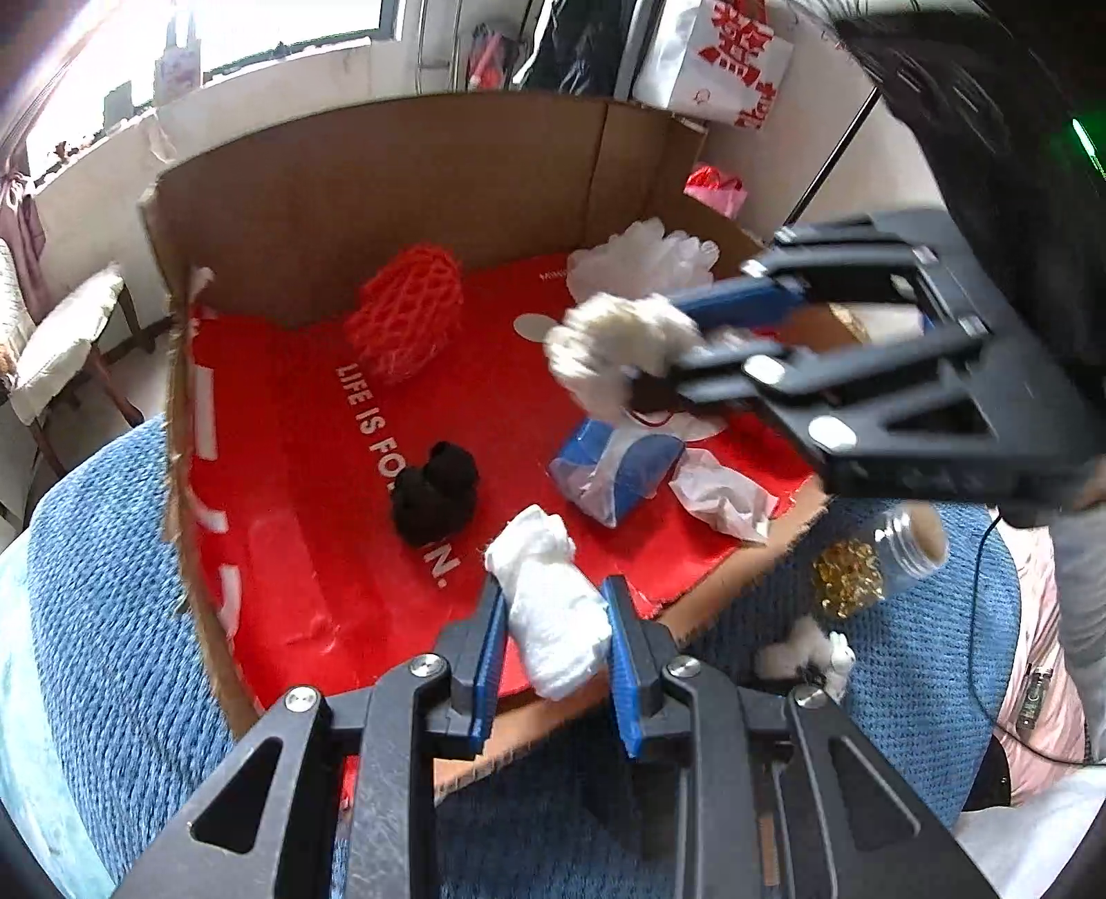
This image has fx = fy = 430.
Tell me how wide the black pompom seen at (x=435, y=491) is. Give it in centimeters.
Around 4.1 centimeters across.

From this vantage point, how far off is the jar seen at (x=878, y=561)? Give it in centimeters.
16.2 centimeters.

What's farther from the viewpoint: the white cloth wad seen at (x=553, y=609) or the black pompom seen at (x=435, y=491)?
the black pompom

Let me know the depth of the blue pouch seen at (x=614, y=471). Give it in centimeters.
That's 18.4 centimeters.

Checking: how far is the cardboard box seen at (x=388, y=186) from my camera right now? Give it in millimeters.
I'd estimate 188 millimeters.

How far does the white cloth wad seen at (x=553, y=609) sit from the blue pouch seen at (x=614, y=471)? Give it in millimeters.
Somewhere around 90 millimeters.

